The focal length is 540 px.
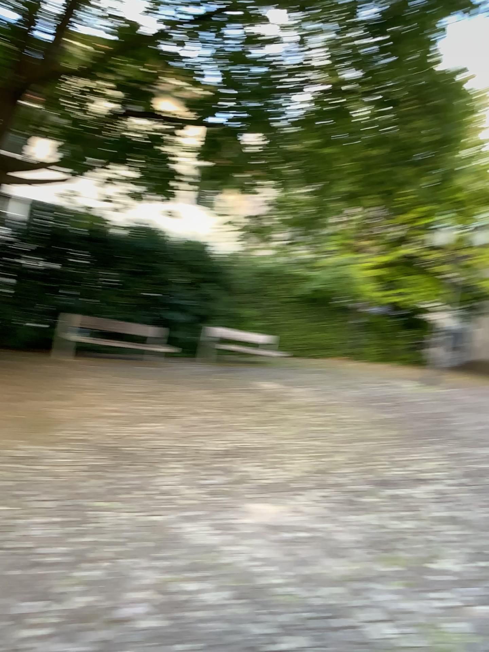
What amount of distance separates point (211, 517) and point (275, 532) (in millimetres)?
394

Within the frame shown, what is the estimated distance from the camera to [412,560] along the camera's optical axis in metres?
3.03

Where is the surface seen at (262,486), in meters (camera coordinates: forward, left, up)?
(3.94, -0.14, -1.22)

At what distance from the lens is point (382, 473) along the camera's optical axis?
4562 millimetres

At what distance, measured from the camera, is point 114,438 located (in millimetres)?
4664

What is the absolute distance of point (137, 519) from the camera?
309cm

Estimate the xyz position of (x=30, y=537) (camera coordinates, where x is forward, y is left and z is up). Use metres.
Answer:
(2.73, 1.07, -1.10)

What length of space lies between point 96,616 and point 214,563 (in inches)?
27.9

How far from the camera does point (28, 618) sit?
205cm

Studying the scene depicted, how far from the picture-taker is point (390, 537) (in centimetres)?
331

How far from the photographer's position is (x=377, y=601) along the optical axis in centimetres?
253

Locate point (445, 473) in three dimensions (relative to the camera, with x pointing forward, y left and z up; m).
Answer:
(4.78, -1.79, -1.37)

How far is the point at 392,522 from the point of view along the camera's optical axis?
11.7ft

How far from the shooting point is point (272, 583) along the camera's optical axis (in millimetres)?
2572
